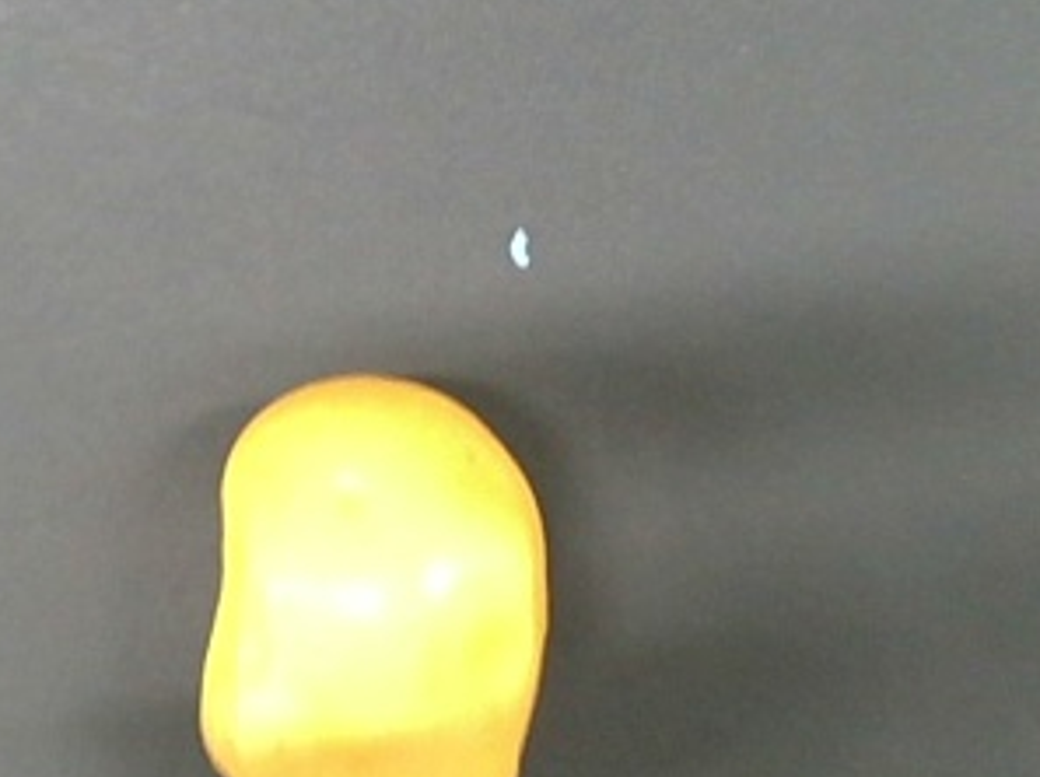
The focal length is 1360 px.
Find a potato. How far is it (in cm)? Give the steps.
Pixel: (376, 631)
Endpoints: (214, 615), (545, 652)
Span in the image = √((545 − 214)² + (652 − 615)²) = 333 px
Actual span ≈ 5.8 cm
Distance from the camera = focal length × actual span / span in the image = 1360 × 5.8 / 333 = 23.7 cm
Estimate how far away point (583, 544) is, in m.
0.28
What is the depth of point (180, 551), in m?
0.28
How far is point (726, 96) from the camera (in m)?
0.25
